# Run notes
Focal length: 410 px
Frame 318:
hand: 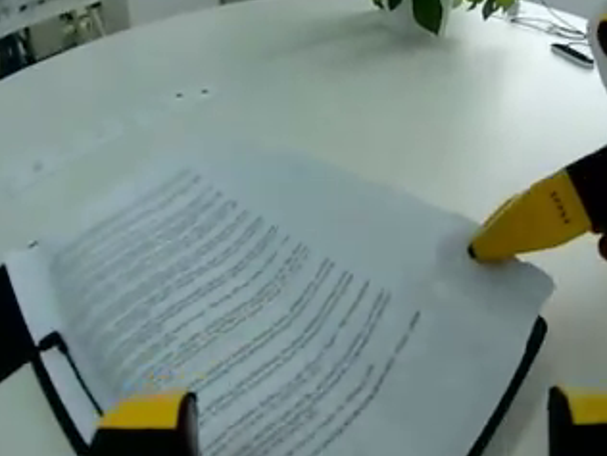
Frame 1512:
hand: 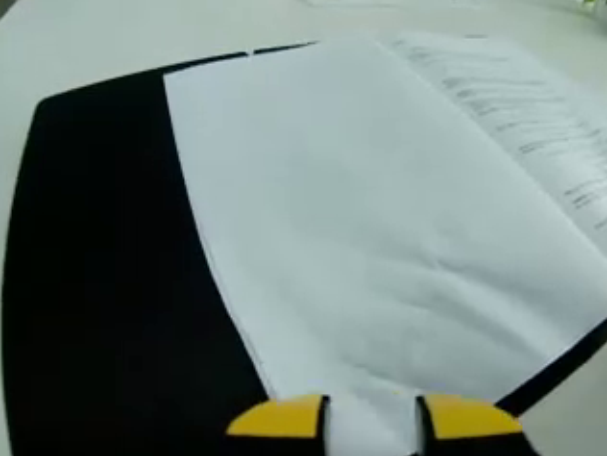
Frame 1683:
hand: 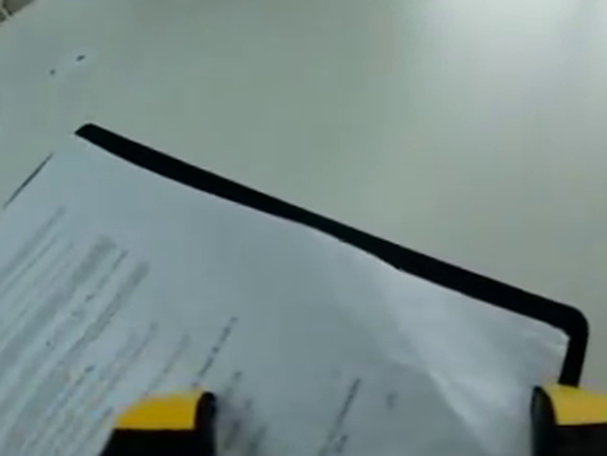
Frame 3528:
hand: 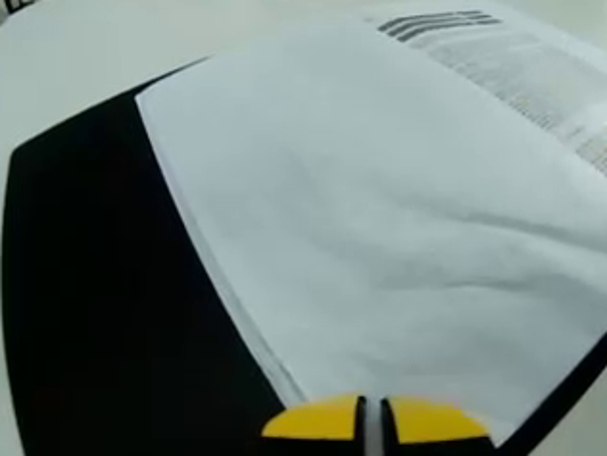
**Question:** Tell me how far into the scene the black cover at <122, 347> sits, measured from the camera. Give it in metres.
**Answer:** 0.145

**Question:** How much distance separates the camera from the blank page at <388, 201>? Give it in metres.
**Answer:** 0.176

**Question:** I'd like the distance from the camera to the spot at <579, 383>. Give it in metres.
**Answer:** 0.114

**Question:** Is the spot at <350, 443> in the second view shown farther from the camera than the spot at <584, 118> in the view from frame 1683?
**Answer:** nope

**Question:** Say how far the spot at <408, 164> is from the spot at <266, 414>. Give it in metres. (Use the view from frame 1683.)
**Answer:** 0.132

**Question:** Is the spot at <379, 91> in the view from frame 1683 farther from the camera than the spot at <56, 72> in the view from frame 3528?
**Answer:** nope

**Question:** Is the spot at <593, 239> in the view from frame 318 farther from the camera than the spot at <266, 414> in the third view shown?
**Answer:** yep

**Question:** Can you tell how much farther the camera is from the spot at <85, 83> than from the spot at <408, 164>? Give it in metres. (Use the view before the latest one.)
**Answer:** 0.110

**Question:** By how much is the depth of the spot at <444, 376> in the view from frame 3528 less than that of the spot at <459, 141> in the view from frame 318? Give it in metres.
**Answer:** 0.248

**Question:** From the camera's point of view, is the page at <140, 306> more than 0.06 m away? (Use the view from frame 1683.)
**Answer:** yep

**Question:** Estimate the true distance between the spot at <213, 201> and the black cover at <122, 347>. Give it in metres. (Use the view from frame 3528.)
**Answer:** 0.081

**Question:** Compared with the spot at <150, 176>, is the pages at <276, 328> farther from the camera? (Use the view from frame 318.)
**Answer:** nope

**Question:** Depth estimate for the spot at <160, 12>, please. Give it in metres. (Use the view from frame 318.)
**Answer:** 2.379

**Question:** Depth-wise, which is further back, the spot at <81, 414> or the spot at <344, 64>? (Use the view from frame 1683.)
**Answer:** spot at <344, 64>

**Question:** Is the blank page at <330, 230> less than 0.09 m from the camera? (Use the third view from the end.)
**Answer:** nope

